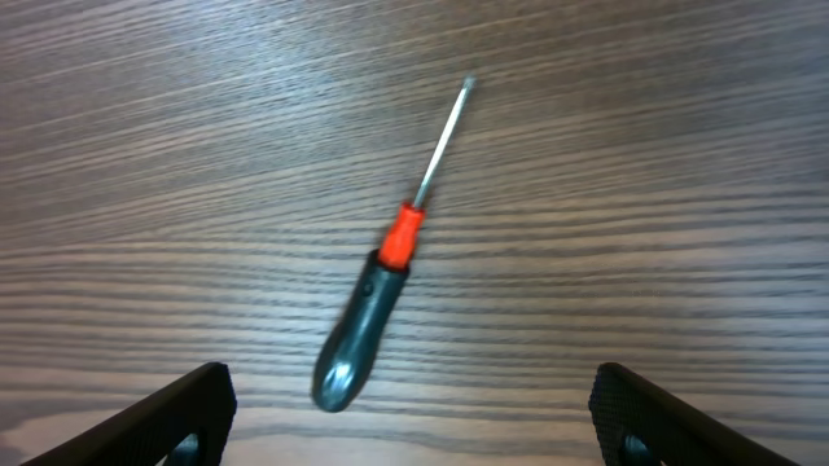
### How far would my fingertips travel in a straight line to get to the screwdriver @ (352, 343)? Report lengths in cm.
around 7.6 centimetres

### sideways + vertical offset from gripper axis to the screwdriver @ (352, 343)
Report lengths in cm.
left by 2.4 centimetres and down by 4.0 centimetres

